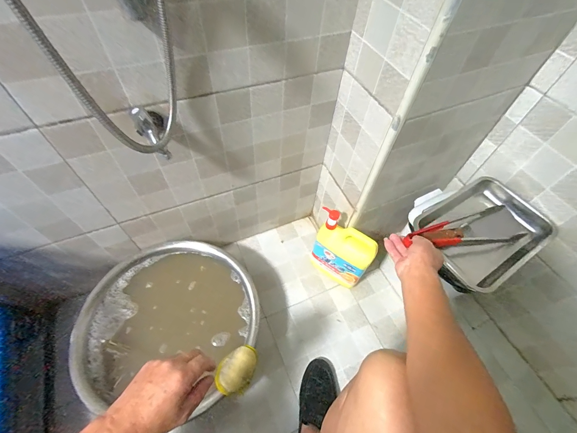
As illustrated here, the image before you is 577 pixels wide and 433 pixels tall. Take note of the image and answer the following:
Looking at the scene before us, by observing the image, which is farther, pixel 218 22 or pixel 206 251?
pixel 206 251

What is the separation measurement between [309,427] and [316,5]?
0.922m

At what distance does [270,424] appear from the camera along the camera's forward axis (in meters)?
0.768

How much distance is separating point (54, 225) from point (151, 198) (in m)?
0.221

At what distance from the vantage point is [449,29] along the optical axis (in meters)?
0.408

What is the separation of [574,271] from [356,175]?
572 millimetres

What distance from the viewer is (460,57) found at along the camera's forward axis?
0.479 metres

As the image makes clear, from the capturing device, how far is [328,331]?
890mm

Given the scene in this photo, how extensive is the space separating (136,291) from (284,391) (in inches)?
20.41

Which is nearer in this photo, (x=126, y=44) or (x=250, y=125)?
(x=126, y=44)

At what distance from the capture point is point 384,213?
0.886 metres

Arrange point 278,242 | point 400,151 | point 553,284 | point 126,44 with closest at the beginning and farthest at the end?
point 126,44 < point 400,151 < point 553,284 < point 278,242

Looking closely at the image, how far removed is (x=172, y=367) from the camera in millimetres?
386

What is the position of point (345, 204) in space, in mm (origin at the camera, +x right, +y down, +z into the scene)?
(172, -36, 831)

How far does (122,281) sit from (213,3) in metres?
0.739

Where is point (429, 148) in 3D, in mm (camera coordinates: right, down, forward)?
(359, -172, 707)

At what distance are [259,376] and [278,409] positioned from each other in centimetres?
10.1

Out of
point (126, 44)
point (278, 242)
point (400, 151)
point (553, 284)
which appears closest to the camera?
point (126, 44)

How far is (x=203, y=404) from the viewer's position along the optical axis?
644mm

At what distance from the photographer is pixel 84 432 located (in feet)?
1.104

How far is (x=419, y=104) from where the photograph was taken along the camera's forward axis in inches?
20.23

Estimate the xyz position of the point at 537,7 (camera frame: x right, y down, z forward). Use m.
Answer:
(0.420, -0.352, 0.467)

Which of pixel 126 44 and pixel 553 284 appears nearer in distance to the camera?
pixel 126 44
